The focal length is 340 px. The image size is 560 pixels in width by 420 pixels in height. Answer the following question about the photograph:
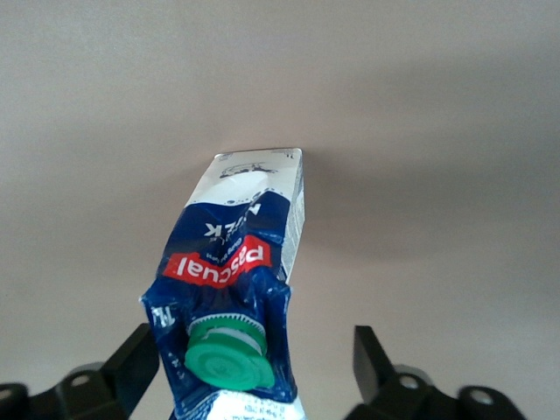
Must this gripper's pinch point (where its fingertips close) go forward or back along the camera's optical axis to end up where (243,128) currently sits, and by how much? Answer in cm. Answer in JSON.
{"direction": "forward", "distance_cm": 11.8}

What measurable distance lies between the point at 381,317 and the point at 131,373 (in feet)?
0.961

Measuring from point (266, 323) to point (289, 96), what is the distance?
0.192 meters

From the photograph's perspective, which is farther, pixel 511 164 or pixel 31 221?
pixel 31 221

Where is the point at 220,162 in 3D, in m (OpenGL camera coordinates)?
(-0.049, 0.038, -0.265)

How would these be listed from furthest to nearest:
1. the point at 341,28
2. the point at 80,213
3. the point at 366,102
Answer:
the point at 80,213, the point at 366,102, the point at 341,28

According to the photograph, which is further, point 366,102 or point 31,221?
point 31,221

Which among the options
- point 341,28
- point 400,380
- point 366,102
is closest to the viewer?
point 400,380

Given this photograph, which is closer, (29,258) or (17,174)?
(17,174)

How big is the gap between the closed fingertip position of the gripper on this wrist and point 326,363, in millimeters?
272

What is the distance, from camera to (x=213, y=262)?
0.514ft

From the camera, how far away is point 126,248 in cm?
34.6

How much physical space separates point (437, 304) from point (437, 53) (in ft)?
0.785

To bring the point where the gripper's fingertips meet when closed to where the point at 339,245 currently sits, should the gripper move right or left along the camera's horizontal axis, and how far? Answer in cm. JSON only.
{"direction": "right", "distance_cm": 6.5}

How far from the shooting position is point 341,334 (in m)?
0.377

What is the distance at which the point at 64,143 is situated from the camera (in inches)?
11.78

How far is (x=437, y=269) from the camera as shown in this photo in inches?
12.97

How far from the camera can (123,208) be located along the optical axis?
32.5 centimetres

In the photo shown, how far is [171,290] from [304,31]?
0.208 m

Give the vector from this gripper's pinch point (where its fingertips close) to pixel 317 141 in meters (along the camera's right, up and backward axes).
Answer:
(0.040, 0.118, -0.118)

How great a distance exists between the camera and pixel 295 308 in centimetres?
36.5

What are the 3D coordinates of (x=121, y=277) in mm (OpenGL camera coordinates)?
(-174, -72, -363)

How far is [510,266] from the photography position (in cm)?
32.2

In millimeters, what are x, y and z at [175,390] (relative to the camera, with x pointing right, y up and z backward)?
(-42, -71, -132)

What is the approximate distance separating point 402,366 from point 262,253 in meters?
0.296

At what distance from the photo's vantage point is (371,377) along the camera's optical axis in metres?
0.120

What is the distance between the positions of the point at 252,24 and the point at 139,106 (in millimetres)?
113
